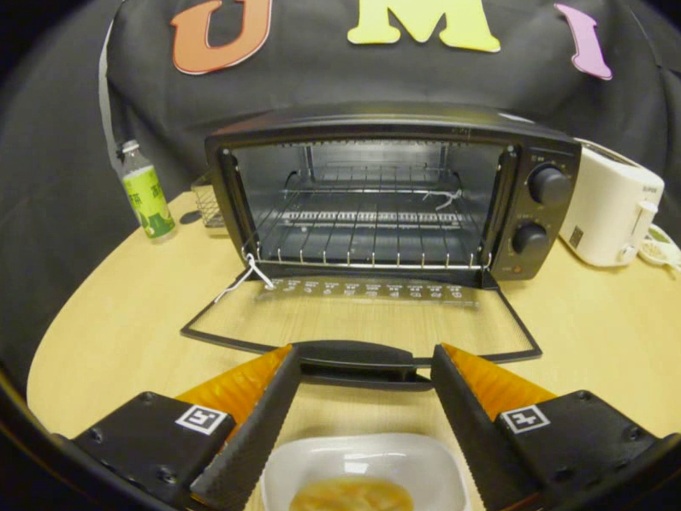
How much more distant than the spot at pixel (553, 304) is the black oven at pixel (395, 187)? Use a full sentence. Relative to the camera, the black oven at pixel (395, 187) is deeper than the spot at pixel (553, 304) by 16.6 cm.
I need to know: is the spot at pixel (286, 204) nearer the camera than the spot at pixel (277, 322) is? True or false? False
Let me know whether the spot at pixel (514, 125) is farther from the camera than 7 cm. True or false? True
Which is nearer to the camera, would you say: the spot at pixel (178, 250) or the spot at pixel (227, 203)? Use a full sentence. For the spot at pixel (178, 250) versus the spot at pixel (227, 203), closer to the camera is the spot at pixel (227, 203).
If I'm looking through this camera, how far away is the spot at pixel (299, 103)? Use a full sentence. The camera sees the spot at pixel (299, 103) at a depth of 50.1 cm.
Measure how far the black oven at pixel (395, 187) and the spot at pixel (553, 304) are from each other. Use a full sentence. A straight line from the black oven at pixel (395, 187) to the spot at pixel (553, 304) would be 28.4 cm long.
